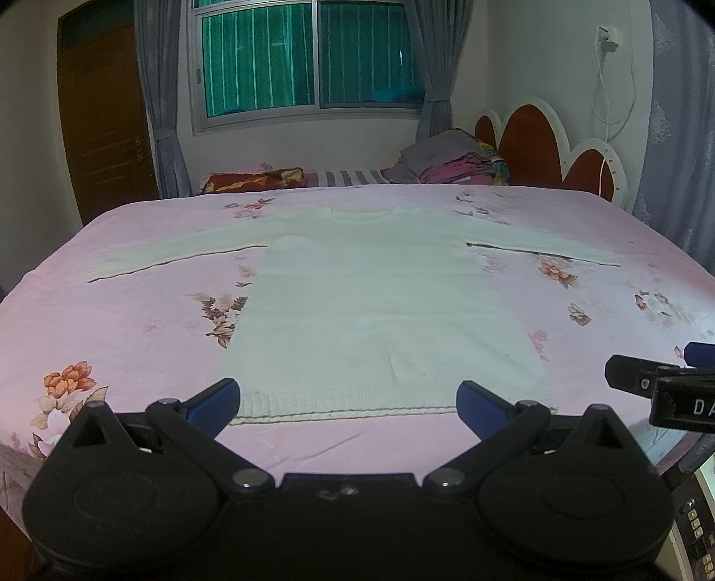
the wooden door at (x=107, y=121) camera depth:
63 in
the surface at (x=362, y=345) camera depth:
14 in
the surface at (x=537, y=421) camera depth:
3 in
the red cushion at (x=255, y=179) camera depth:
64 in
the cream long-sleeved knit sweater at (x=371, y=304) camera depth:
17 in
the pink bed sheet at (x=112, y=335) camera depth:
14 in
